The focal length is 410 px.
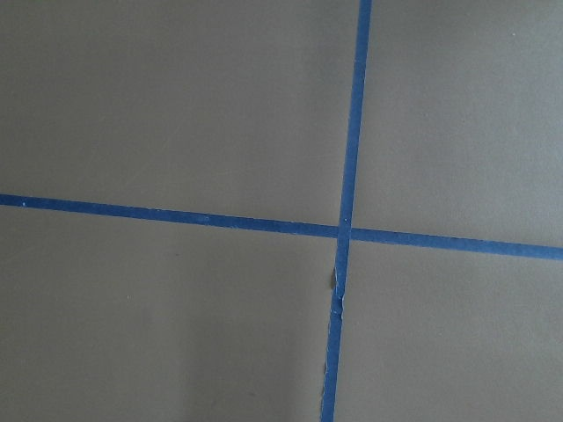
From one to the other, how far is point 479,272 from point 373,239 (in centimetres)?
8.9

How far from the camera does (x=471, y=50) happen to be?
34.7 cm

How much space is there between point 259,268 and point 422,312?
0.14 m

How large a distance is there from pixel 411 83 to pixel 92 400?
38.5 cm

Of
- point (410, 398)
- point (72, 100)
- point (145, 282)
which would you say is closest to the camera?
point (410, 398)

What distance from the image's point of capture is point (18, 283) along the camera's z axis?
0.36 metres

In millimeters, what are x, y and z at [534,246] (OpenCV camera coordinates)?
(203, 30, 327)

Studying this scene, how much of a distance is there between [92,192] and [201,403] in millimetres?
206

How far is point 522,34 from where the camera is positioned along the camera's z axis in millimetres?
345

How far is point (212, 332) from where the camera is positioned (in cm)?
34.4

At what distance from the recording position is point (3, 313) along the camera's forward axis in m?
0.36

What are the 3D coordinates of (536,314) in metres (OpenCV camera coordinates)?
(0.202, 0.083, 0.323)

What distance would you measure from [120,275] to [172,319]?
60 mm

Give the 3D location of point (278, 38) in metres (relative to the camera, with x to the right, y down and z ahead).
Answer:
(-0.004, -0.153, 0.363)

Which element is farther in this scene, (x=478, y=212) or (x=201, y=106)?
(x=201, y=106)

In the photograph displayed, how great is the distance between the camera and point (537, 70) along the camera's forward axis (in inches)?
13.43

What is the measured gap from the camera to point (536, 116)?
337 mm

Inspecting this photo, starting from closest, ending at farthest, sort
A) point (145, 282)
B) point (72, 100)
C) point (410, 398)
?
point (410, 398) → point (145, 282) → point (72, 100)

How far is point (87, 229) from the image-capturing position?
14.26 inches

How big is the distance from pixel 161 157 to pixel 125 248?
0.09 m

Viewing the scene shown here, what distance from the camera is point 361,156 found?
346 millimetres

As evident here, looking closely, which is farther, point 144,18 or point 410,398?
point 144,18
